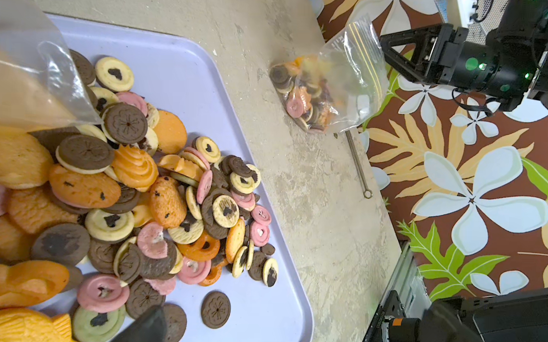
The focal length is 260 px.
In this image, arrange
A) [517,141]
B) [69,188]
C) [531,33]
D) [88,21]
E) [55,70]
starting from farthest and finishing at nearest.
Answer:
1. [517,141]
2. [531,33]
3. [88,21]
4. [69,188]
5. [55,70]

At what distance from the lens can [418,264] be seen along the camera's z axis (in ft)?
2.315

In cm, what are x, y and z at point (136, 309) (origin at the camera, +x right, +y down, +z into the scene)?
(-10.2, 9.8, 20.6)

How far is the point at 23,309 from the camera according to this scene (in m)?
0.166

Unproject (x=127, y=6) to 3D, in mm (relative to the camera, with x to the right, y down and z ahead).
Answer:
(-154, -165, 295)

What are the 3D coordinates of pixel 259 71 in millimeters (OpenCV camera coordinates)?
(-21, -153, 436)

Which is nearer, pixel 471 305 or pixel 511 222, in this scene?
pixel 471 305

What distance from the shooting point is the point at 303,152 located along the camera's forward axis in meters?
0.462

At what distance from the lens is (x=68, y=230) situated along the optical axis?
183mm

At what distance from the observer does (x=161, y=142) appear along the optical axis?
263 mm

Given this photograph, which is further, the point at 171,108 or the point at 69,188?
the point at 171,108

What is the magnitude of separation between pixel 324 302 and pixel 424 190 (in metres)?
0.445

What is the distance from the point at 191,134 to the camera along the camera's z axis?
299 millimetres

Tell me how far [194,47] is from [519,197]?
70.3 cm

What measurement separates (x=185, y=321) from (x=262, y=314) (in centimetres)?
9.6

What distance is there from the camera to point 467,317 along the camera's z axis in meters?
0.368

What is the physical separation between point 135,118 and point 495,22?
2.269 ft

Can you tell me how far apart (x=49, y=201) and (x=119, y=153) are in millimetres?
50

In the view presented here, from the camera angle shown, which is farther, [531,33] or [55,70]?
[531,33]

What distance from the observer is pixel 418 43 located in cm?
33.9

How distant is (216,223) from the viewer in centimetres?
25.4

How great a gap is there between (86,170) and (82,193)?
0.017 m

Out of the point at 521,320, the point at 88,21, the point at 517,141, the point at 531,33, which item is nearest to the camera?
the point at 88,21
